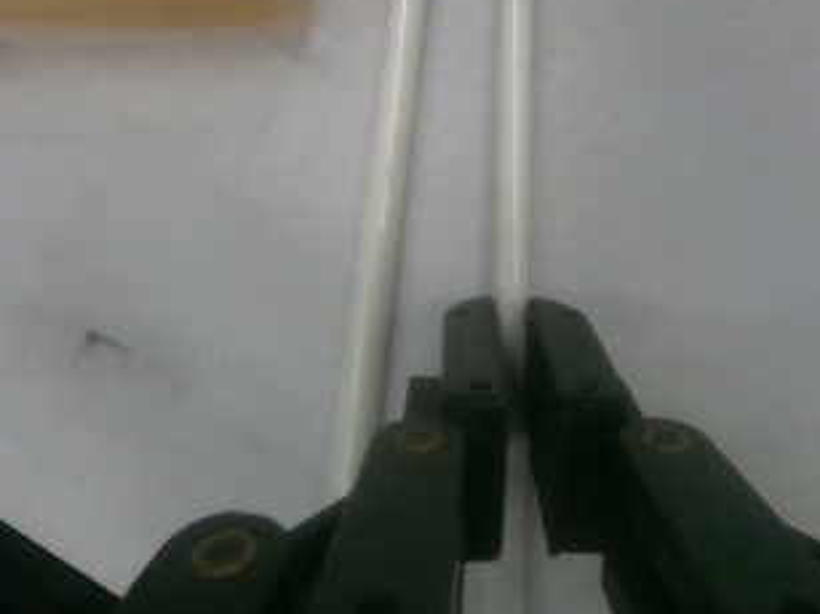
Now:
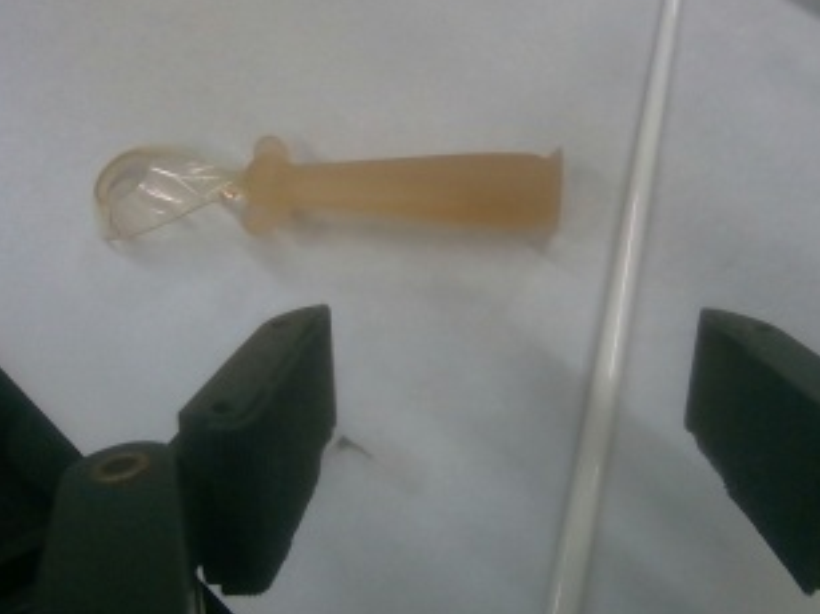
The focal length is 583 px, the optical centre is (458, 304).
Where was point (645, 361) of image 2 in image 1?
[443, 199]
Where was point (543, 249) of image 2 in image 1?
[300, 52]
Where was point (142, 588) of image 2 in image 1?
on the gripper
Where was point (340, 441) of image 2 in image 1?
[89, 336]
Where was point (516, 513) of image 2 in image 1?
[303, 396]
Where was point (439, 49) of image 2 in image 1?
out of view
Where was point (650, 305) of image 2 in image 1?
[448, 121]
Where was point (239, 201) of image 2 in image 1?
out of view
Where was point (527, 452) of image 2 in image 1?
[308, 326]
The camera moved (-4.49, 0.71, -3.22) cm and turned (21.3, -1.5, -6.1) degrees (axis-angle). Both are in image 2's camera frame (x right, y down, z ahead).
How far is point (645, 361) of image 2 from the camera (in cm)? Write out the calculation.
Same point in image 1: (443, 199)
Lens distortion: small
Corrected for the turn = (443, 199) rotated by (-21.3, 1.5, 6.1) degrees = (458, 418)
Disparity in x = 458 − 645 = -187 px
Pixels from centre = 458 − 458 = 0 px
Depth = (focal length × move right − pixels from centre × move ahead) ÷ disparity = (583 × (-4.49) − 0 × (-3.22)) ÷ (-187) = (-2617.67 − 0) ÷ (-187) = -2617.67 ÷ (-187) = 14.0 cm
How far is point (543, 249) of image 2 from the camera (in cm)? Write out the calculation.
Same point in image 1: (300, 52)
Lens distortion: small
Corrected for the turn = (300, 52) rotated by (-21.3, 1.5, 6.1) degrees = (343, 270)
Disparity in x = 343 − 543 = -200 px
Pixels from centre = 343 − 458 = -115 px
Depth = (focal length × move right − pixels from centre × move ahead) ÷ disparity = (583 × (-4.49) − (-115) × (-3.22)) ÷ (-200) = (-2617.67 − 370.3) ÷ (-200) = -2987.97 ÷ (-200) = 14.9 cm
